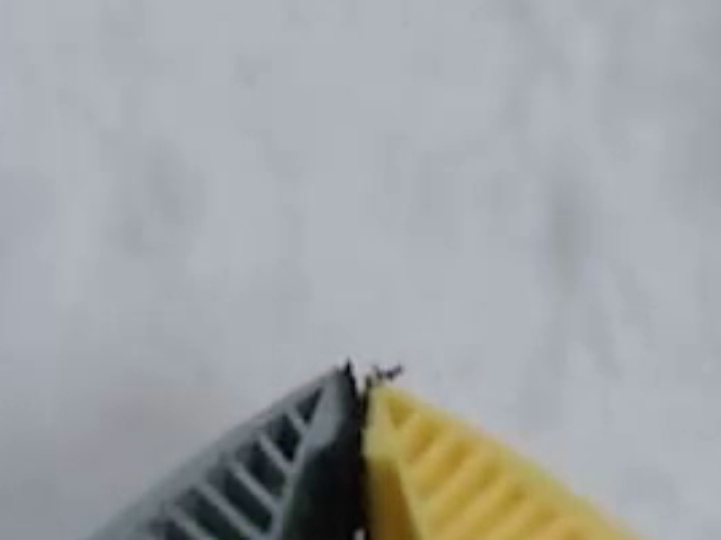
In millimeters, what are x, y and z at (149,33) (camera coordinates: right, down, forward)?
(-35, -39, 203)

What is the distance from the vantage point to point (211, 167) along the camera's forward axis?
19.2 cm

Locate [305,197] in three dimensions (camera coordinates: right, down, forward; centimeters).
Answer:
(-0.8, -1.1, 18.7)

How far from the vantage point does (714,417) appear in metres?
0.164

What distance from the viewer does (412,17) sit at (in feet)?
0.640

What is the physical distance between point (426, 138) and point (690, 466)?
6.3cm

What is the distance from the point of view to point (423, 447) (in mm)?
120

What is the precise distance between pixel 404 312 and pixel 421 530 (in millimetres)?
73

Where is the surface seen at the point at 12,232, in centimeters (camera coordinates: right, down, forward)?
(-5.4, -0.6, 19.4)

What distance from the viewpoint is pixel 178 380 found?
0.590 ft

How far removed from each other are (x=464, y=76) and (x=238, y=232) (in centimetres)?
4.3

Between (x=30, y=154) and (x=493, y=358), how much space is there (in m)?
0.082

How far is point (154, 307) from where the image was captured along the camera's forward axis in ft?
0.606

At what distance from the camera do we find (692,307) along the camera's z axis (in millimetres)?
170

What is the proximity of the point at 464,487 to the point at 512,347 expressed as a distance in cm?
6.3

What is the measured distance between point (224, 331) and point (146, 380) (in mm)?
13

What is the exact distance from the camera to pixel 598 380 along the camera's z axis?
169 mm

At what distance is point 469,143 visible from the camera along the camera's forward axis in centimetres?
18.5
